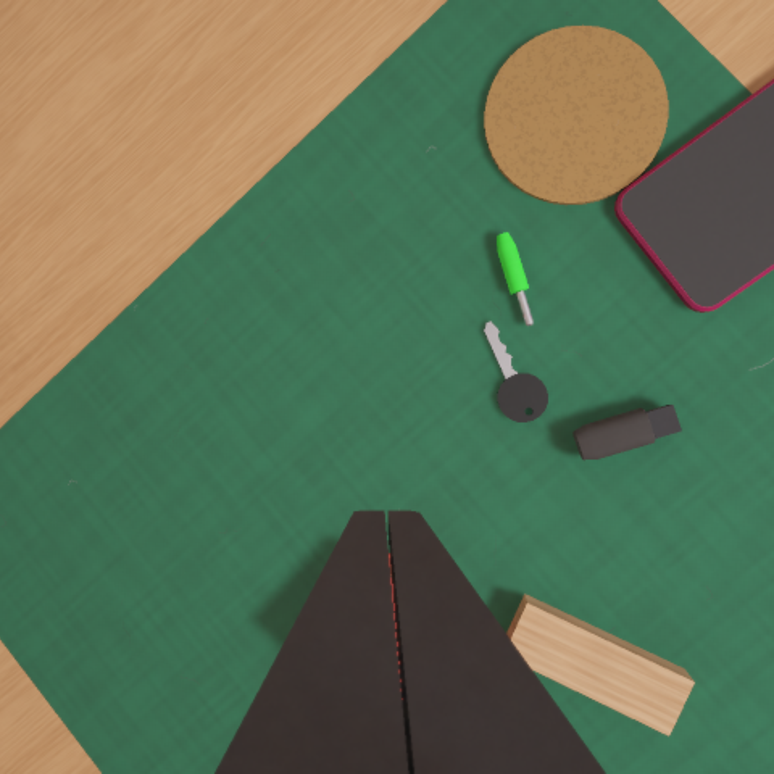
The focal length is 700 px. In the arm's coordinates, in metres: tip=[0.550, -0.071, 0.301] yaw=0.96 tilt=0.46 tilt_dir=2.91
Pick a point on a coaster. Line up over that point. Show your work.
Coaster: pixel (576, 115)
Spot straight below the gripper: (434, 445)
Offset right in the picture ≈ 0.069 m
Offset up in the picture ≈ 0.165 m
Picture right, in the arm's axes = (cos(yaw), sin(yaw)) = (cos(0.96), sin(0.96)) = (0.574, 0.819)
Picture up, in the arm's axes = (-sin(yaw), cos(yaw)) = (-0.819, 0.574)
Move = offset right × picture right + offset up × picture up = 0.069 × (0.574, 0.819) + 0.165 × (-0.819, 0.574) = (-0.096, 0.151) m
New position = tip + move = (0.550, -0.071) + (-0.096, 0.151) = (0.454, 0.080) m
Distance to move = √((-0.096)² + 0.151²) = 0.179 m
Lined up to begin with (within 0.02 m)? 0.179 ≥ 0.02, so no
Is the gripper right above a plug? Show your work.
Plug: pixel (624, 431)
Spot straight below the gripper: (434, 445)
Offset right in the picture ≈ 0.090 m
Offset up in the picture ≈ 0.011 m
Picture right, in the arm's axes = (cos(yaw), sin(yaw)) = (cos(0.96), sin(0.96)) = (0.574, 0.819)
Picture up, in the arm's axes = (-sin(yaw), cos(yaw)) = (-0.819, 0.574)
Move = offset right × picture right + offset up × picture up = 0.090 × (0.574, 0.819) + 0.011 × (-0.819, 0.574) = (0.043, 0.080) m
New position = tip + move = (0.550, -0.071) + (0.043, 0.080) = (0.593, 0.009) m
Distance to move = √(0.043² + 0.080²) = 0.091 m
Lined up (within 0.02 m)? 0.091 ≥ 0.02, so no
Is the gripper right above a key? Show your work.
Key: pixel (516, 386)
Spot straight below the gripper: (434, 445)
Offset right in the picture ≈ 0.041 m
Offset up in the picture ≈ 0.031 m
Picture right, in the arm's axes = (cos(yaw), sin(yaw)) = (cos(0.96), sin(0.96)) = (0.574, 0.819)
Picture up, in the arm's axes = (-sin(yaw), cos(yaw)) = (-0.819, 0.574)
Move = offset right × picture right + offset up × picture up = 0.041 × (0.574, 0.819) + 0.031 × (-0.819, 0.574) = (-0.002, 0.051) m
New position = tip + move = (0.550, -0.071) + (-0.002, 0.051) = (0.548, -0.020) m
Distance to move = √((-0.002)² + 0.051²) = 0.051 m
Lined up (within 0.02 m)? 0.051 ≥ 0.02, so no
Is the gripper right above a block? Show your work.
Block: pixel (600, 665)
Spot straight below the gripper: (434, 445)
Offset right in the picture ≈ 0.081 m
Offset up in the picture ≈ -0.101 m
Picture right, in the arm's axes = (cos(yaw), sin(yaw)) = (cos(0.96), sin(0.96)) = (0.574, 0.819)
Picture up, in the arm's axes = (-sin(yaw), cos(yaw)) = (-0.819, 0.574)
Move = offset right × picture right + offset up × picture up = 0.081 × (0.574, 0.819) + (-0.101) × (-0.819, 0.574) = (0.129, 0.008) m
New position = tip + move = (0.550, -0.071) + (0.129, 0.008) = (0.679, -0.063) m
Distance to move = √(0.129² + 0.008²) = 0.129 m
Lined up (within 0.02 m)? 0.129 ≥ 0.02, so no
